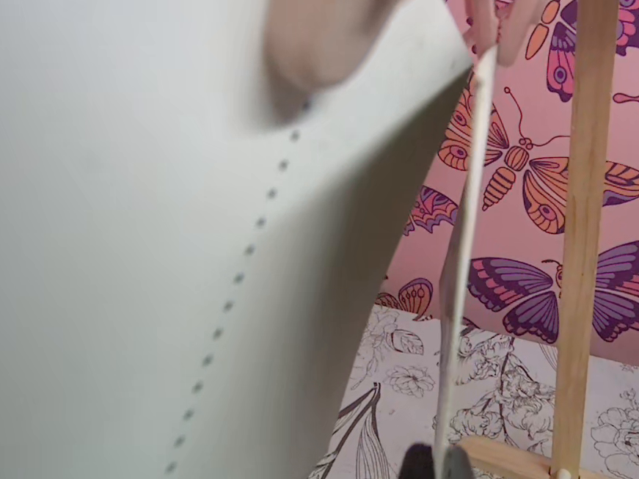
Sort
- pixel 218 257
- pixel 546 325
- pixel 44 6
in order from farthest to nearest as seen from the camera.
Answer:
1. pixel 546 325
2. pixel 218 257
3. pixel 44 6

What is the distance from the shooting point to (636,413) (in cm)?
52.9

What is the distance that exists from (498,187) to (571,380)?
336 millimetres

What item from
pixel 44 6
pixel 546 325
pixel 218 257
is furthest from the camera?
pixel 546 325

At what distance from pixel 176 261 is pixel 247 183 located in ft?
0.038

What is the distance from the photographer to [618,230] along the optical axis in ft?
1.970

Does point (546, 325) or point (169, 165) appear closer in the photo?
point (169, 165)

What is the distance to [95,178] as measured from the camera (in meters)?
0.050

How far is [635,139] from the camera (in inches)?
21.55

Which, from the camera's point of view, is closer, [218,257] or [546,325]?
[218,257]

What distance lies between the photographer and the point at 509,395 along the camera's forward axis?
23.46 inches

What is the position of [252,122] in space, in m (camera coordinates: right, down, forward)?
(-0.007, -0.013, 0.060)

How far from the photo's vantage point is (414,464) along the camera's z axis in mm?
88

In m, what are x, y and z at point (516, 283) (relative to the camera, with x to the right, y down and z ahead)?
(0.304, 0.064, 0.723)

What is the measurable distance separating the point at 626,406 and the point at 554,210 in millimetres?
253

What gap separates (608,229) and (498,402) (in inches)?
10.40

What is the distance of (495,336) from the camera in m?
0.701

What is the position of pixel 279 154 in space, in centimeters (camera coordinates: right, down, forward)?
(-0.4, -1.0, 6.6)

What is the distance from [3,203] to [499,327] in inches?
31.42

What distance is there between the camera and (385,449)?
1.820 feet

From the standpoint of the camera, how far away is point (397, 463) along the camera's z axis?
536 mm

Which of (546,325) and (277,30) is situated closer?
(277,30)
